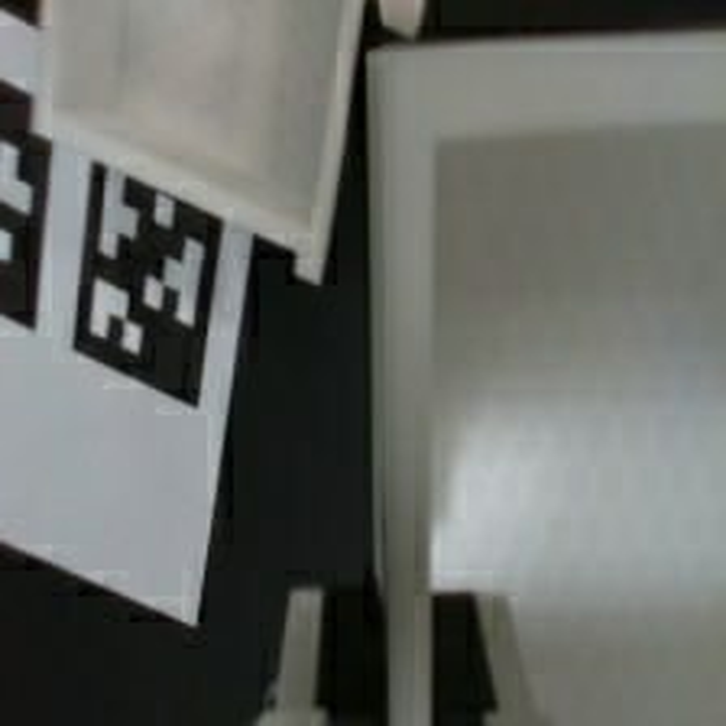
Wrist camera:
1. If I'm looking through this camera, how far away is the surface at <267, 465> in cm? Round it. Say it as you would aloud.
twenty centimetres
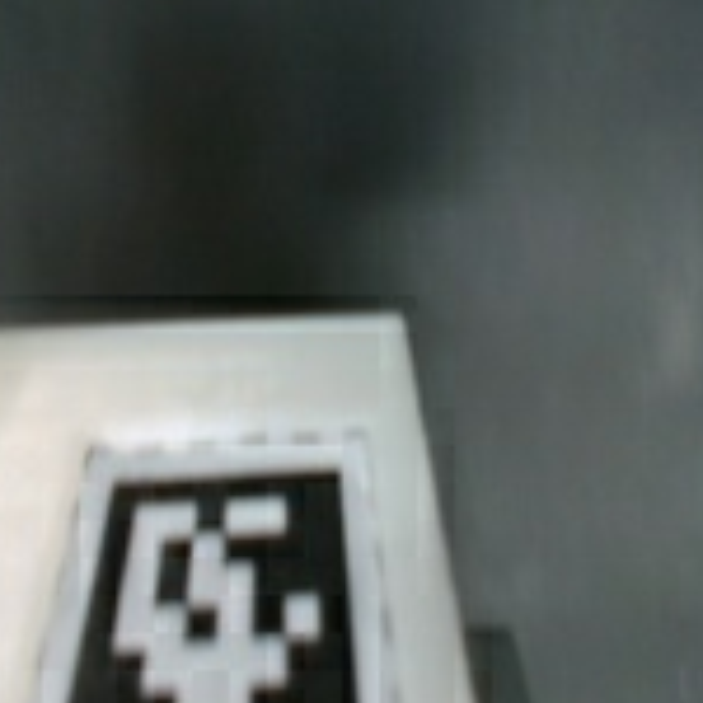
2. If I'm looking through this camera, how far away is the surface at <564, 653> in cm? Round it. Say it as you would aloud.
thirteen centimetres
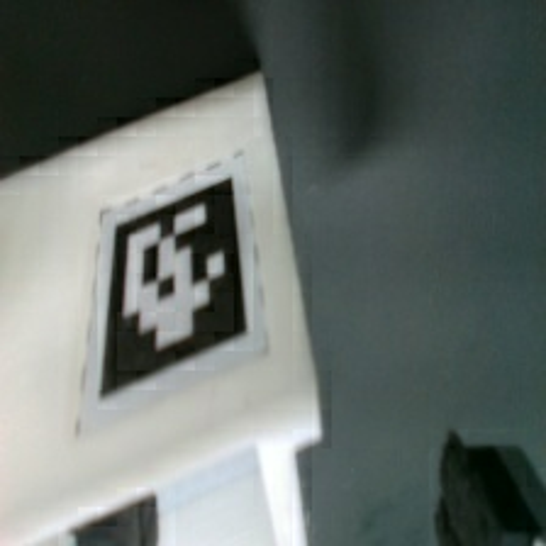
3. If I'm looking through this camera, how far away is the surface at <310, 459> in cm? Round it. Say it as you would aloud.
fourteen centimetres
